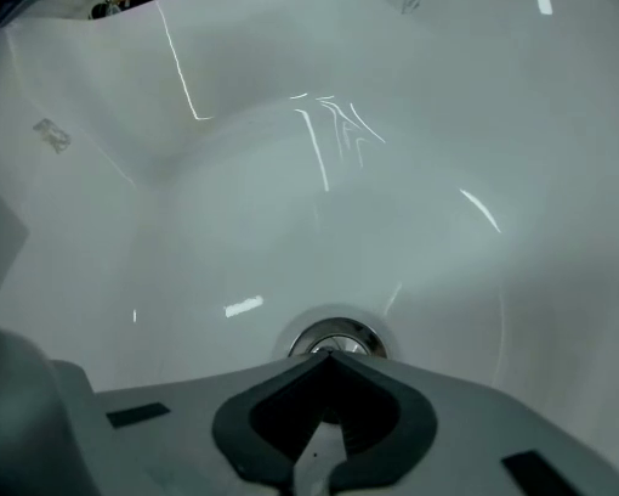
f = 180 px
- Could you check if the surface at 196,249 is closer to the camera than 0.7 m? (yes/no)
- yes
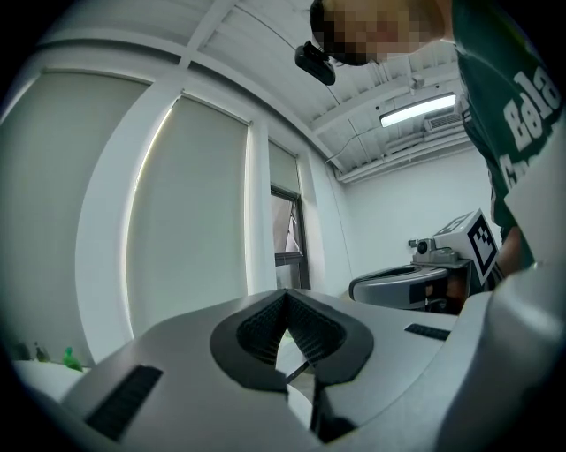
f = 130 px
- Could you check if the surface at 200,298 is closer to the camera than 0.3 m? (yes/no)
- no
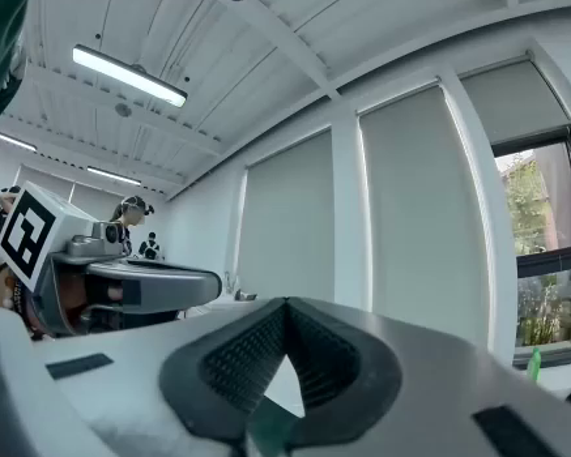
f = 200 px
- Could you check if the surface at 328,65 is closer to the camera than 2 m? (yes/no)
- yes
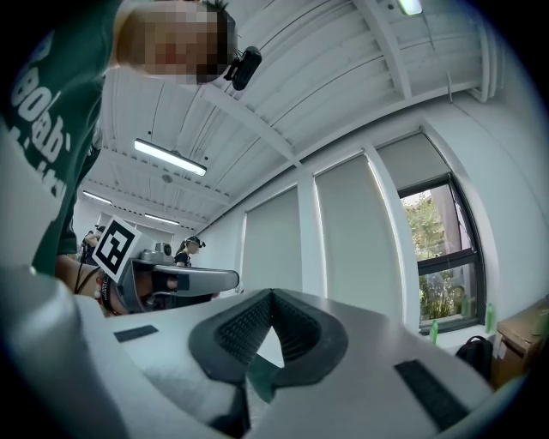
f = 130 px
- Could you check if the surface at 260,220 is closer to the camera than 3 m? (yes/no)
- yes
